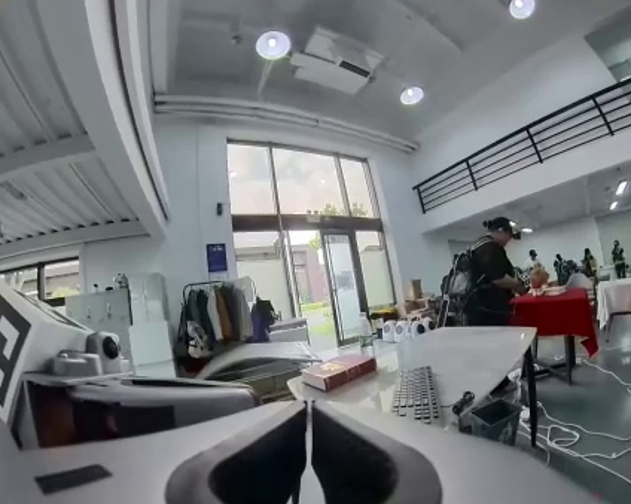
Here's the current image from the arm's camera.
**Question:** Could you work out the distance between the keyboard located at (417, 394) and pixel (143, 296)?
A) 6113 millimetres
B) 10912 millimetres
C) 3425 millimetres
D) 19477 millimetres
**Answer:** C) 3425 millimetres

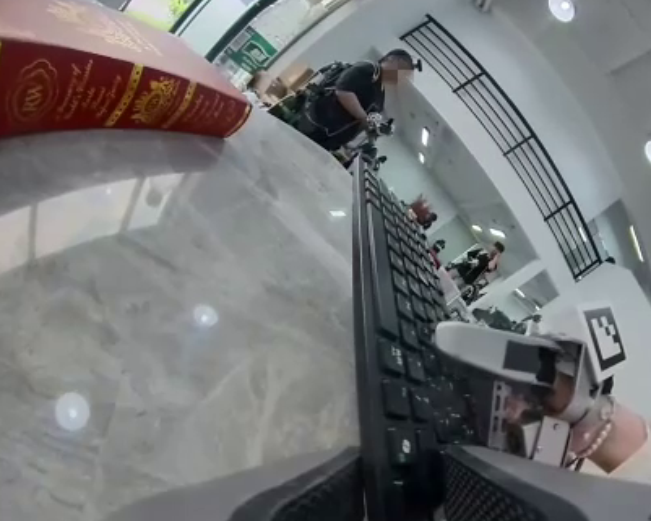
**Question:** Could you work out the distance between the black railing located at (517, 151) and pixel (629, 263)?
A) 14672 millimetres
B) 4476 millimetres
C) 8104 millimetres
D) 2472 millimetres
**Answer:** B) 4476 millimetres

